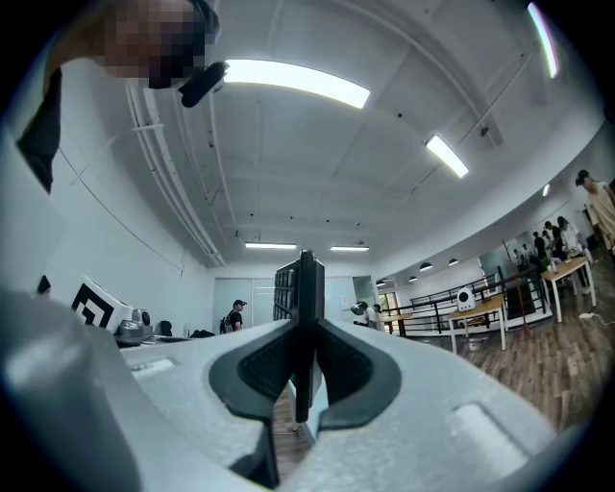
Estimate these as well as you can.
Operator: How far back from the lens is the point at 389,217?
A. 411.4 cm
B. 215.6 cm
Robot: A
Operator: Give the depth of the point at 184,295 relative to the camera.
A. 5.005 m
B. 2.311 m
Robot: B
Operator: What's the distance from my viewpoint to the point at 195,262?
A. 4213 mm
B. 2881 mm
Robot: B
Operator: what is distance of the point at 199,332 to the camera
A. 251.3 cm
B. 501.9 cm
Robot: A
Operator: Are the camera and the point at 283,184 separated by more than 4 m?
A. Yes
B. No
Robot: B
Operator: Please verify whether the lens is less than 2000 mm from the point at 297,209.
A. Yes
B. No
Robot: B
